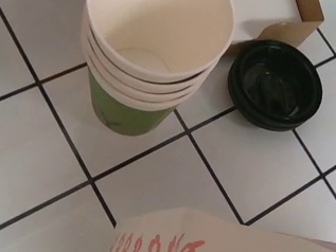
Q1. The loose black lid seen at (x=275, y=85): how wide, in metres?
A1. roughly 0.09 m

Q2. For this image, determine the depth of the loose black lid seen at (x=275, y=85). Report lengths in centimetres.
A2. roughly 41 cm

